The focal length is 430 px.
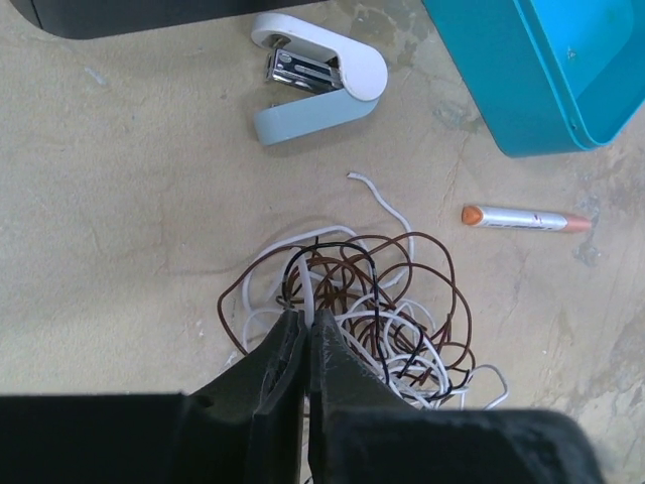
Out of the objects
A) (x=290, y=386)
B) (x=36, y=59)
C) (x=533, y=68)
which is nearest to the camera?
(x=290, y=386)

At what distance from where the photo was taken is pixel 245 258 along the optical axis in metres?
0.217

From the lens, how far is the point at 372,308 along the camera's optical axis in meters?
0.246

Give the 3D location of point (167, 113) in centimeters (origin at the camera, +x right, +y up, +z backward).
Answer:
(-6.9, 5.7, -19.5)

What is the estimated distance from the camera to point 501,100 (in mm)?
259

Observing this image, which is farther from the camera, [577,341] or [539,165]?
[577,341]

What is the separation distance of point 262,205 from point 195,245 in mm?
38

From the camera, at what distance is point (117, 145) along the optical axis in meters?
0.188

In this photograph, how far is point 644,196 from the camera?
37.3 cm

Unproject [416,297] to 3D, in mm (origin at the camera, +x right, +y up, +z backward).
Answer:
(59, -35, -267)

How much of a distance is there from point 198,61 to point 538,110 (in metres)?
0.187

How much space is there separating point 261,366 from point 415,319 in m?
0.191

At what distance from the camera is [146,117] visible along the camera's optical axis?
192 millimetres

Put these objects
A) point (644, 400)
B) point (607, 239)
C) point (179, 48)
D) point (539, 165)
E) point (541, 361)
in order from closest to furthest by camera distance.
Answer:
1. point (179, 48)
2. point (539, 165)
3. point (541, 361)
4. point (607, 239)
5. point (644, 400)

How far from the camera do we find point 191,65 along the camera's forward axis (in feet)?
0.650

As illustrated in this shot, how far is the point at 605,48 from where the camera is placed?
32.7cm

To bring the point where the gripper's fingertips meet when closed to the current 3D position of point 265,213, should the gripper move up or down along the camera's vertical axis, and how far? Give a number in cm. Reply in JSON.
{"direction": "up", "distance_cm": 4.1}

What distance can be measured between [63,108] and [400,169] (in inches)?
6.68

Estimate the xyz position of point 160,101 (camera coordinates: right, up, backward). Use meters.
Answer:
(-0.072, 0.062, -0.194)

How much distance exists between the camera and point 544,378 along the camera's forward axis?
0.331m

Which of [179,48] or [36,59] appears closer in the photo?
[36,59]

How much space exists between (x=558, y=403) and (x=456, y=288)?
0.518 ft

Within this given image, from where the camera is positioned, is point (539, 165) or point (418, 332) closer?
point (418, 332)

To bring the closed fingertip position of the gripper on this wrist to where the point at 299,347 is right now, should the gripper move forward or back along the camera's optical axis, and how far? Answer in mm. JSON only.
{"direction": "back", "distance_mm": 44}

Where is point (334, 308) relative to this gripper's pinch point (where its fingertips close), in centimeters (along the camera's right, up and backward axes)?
(1.1, -1.0, -9.0)

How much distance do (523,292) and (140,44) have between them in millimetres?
285

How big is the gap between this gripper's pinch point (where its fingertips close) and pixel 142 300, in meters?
0.091
